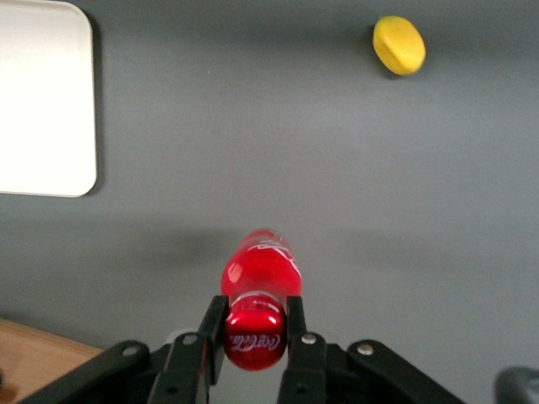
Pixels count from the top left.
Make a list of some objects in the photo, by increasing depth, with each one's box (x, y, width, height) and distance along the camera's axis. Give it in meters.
- yellow lemon: [373, 16, 53, 60], 0.433 m
- white tray: [0, 0, 97, 197], 0.476 m

